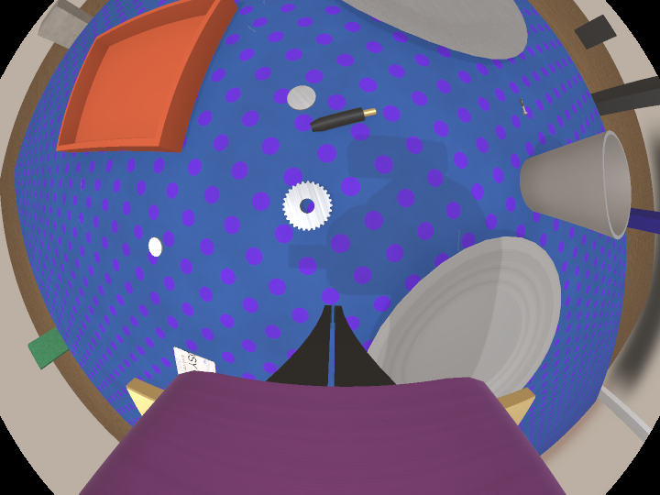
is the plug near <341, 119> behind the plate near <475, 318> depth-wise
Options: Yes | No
No
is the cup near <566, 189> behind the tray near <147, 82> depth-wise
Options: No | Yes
No
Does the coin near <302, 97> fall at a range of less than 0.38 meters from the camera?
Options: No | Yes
Yes
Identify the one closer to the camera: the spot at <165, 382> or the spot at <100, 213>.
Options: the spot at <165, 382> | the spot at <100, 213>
the spot at <100, 213>
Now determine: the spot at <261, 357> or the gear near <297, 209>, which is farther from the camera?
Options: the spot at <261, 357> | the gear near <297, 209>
the spot at <261, 357>
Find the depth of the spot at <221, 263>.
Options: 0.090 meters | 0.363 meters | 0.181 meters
0.181 meters
